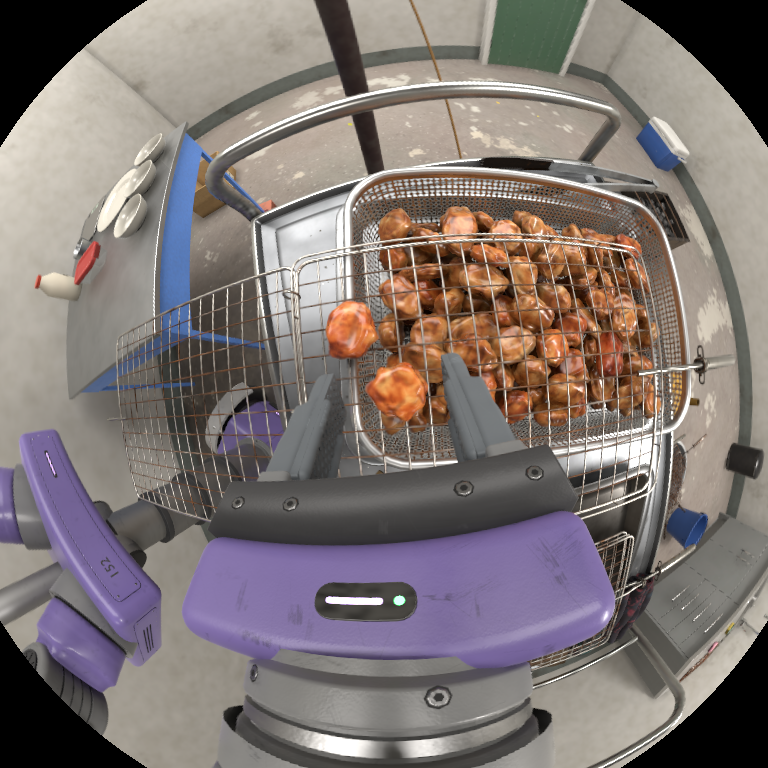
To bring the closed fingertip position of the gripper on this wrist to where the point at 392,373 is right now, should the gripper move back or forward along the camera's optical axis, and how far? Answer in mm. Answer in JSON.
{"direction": "forward", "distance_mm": 32}

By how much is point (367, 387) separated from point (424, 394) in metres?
0.040

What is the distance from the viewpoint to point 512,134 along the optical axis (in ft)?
3.389

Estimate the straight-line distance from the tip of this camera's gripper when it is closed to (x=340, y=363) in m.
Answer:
0.126

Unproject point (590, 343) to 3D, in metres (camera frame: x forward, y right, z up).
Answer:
(0.222, 0.213, 0.042)

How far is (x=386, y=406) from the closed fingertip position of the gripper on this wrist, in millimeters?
35

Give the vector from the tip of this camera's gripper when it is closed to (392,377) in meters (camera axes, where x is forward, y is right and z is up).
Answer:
(0.031, 0.002, 0.005)

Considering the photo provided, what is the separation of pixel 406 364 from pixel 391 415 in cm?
3.7

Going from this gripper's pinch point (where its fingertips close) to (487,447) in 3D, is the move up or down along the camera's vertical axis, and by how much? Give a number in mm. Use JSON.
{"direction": "down", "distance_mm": 19}

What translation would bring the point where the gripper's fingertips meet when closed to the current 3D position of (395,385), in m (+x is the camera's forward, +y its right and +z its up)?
(0.031, 0.004, 0.000)

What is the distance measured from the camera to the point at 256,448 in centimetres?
81.7

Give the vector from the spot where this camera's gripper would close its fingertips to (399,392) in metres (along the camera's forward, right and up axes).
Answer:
(0.030, 0.007, -0.005)

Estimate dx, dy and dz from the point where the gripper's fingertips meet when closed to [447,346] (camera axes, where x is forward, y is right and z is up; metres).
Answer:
(0.078, 0.051, 0.033)

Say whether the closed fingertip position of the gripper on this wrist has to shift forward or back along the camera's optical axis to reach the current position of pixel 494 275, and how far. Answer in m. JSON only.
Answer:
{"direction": "forward", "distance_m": 0.066}

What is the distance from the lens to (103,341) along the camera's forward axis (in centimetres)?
47.0

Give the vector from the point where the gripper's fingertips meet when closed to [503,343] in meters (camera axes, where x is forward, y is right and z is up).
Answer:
(0.075, 0.104, 0.037)

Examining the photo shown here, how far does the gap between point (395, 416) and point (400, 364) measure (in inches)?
1.45

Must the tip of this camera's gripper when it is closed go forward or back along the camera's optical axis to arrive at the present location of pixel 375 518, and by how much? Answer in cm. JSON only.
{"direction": "back", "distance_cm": 9.8}

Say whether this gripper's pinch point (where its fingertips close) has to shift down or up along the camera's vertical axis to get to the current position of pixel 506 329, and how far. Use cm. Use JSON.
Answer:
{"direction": "up", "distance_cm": 5.1}

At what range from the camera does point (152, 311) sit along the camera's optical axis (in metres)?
0.437
